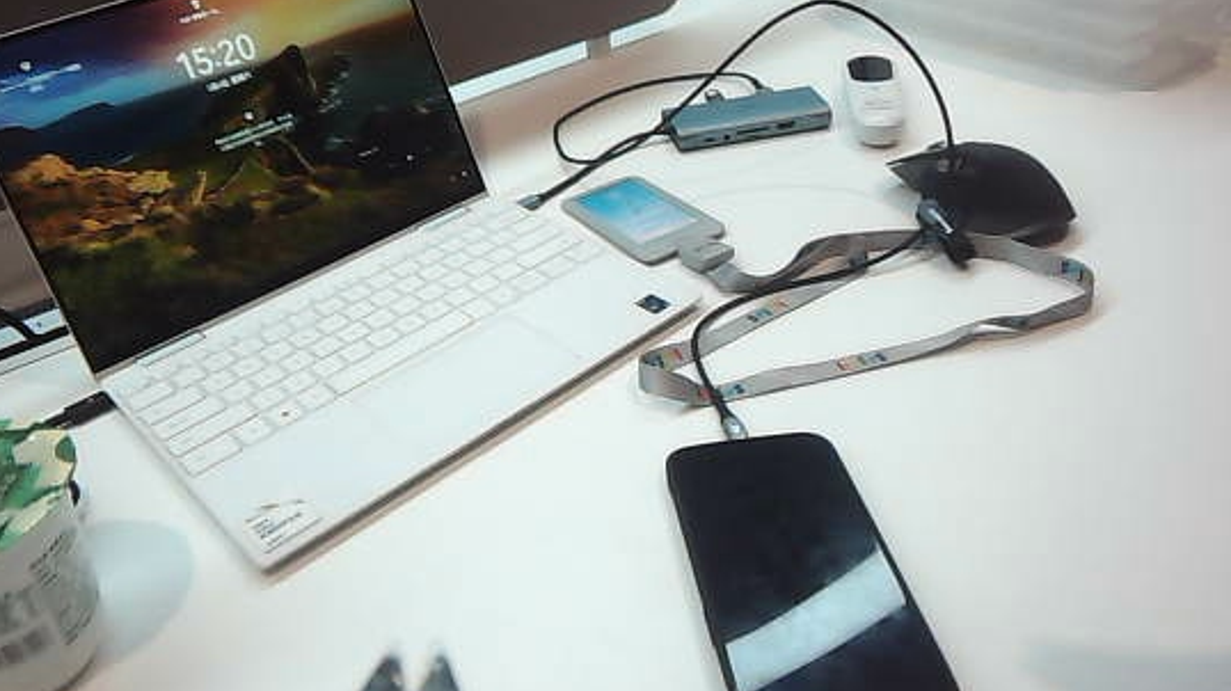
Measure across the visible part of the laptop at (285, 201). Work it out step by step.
Real size ≈ 29.7 cm
Endpoints: (73, 333), (451, 99)
Size in pixels = √((451 - 73)² + (333 - 99)²) = 445 px
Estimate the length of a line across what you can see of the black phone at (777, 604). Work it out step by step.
Real size ≈ 8.4 cm
Endpoints: (707, 628), (896, 566)
Size in pixels = √((896 - 707)² + (628 - 566)²) = 199 px
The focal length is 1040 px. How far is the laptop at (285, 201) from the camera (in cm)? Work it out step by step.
Distance from the camera = focal length · real size / size in pixels = 1040 · 29.7 / 445 = 69.4 cm
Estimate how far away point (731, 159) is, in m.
0.78
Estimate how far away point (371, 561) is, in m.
0.47
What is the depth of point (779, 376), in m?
0.56
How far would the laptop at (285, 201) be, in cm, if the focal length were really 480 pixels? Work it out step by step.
Distance from the camera = focal length · real size / size in pixels = 480 · 29.7 / 445 = 32.0 cm
